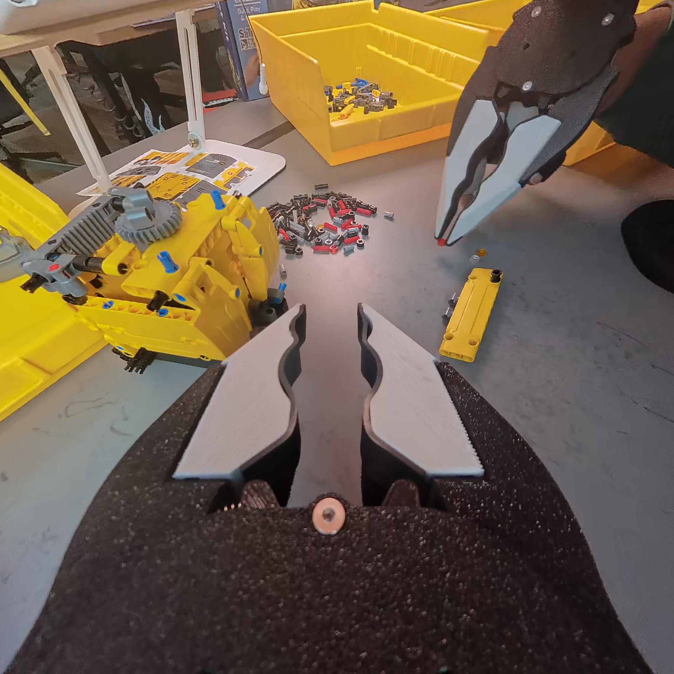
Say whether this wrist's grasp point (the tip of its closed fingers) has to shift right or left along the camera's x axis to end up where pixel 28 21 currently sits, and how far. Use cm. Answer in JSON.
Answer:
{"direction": "left", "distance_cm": 17.9}

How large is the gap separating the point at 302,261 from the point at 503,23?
558 millimetres

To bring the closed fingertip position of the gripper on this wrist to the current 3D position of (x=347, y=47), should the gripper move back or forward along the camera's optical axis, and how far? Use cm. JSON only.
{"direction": "forward", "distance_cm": 33.5}

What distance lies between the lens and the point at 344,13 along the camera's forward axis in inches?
17.98

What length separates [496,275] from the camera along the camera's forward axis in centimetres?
21.7

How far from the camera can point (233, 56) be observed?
460 millimetres

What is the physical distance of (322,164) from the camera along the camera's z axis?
0.372m

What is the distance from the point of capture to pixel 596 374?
0.632 ft

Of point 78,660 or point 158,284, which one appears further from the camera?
point 158,284

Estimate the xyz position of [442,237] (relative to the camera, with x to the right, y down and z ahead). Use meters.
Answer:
(0.096, -0.091, 0.258)

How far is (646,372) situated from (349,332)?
205mm

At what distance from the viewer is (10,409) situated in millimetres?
182

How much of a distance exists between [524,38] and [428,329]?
0.684 feet

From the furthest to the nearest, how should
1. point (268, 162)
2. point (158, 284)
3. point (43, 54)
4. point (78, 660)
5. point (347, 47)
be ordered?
point (347, 47), point (268, 162), point (43, 54), point (158, 284), point (78, 660)

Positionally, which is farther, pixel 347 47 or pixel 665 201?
pixel 347 47

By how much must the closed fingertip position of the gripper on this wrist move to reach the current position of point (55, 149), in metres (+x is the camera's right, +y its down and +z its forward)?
(-1.910, -1.261, 1.770)

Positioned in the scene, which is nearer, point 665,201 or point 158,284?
point 158,284

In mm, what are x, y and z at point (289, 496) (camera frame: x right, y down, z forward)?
(-27, 89, 159)

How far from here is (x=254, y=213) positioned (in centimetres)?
15.9

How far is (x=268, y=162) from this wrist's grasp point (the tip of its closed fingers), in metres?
0.321

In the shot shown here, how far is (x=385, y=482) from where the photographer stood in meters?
0.076

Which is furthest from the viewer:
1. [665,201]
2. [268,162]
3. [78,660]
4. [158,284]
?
[268,162]

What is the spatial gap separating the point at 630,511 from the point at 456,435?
160mm

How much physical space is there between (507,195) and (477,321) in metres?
0.102

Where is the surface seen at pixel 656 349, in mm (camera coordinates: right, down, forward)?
(228, 9, 201)

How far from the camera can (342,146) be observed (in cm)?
33.7

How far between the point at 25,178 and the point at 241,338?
234.9 cm
